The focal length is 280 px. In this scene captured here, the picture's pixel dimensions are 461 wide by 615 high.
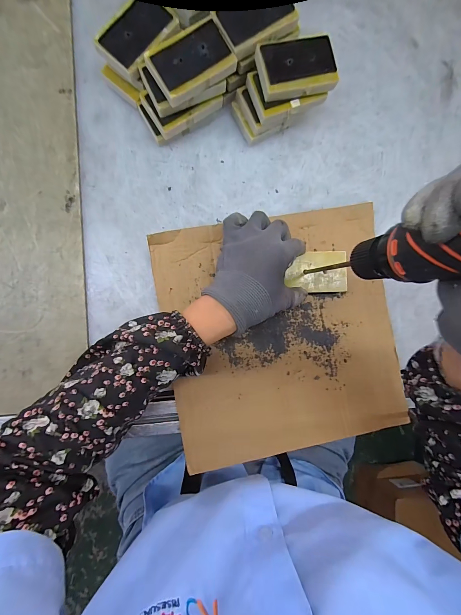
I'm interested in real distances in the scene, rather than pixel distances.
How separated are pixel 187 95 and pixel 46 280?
25.8cm

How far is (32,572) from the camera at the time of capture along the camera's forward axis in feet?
0.551

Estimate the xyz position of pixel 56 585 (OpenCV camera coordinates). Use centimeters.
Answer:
(-10.6, 17.0, 17.4)

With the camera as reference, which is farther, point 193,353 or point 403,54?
point 403,54

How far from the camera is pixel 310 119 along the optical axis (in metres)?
0.370

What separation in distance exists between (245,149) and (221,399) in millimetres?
315

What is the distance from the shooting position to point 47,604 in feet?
0.525

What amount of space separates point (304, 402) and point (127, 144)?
1.277 feet

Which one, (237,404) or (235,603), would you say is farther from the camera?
(237,404)

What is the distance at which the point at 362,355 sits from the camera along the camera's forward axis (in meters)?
0.367

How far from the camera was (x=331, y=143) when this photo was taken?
1.235 feet

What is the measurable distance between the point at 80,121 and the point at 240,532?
1.507 ft

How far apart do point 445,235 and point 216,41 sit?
0.302m

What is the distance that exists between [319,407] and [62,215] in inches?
15.43

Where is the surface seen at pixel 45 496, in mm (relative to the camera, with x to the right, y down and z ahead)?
(-134, 137, 206)

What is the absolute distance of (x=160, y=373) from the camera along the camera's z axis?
0.256 meters

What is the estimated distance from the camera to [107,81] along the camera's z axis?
0.339 metres

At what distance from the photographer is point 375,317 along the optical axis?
0.374 m

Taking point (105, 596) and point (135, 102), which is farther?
point (135, 102)

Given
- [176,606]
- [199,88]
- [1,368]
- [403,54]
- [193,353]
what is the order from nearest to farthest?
1. [176,606]
2. [193,353]
3. [199,88]
4. [1,368]
5. [403,54]

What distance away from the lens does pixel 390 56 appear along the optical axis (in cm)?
38.4

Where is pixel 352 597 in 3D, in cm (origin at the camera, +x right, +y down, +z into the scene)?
(7.0, 16.6, 16.3)

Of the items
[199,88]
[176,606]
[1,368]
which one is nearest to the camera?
[176,606]
